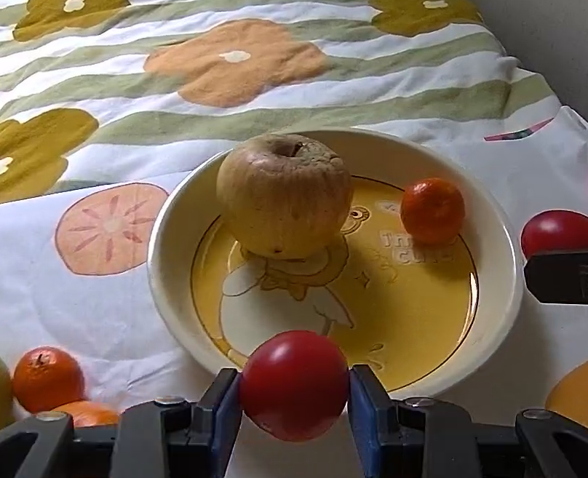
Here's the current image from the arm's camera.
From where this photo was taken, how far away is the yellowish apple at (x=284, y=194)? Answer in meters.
The depth is 0.266 meters.
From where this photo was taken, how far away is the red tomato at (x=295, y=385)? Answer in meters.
The depth is 0.136 meters.
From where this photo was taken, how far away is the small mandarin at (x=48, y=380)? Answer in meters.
The depth is 0.233 meters.
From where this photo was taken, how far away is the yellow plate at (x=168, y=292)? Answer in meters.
The depth is 0.263 meters.
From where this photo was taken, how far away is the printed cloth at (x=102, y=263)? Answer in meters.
The depth is 0.317 meters.
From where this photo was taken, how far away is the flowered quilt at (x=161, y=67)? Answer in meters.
The depth is 0.826 meters.
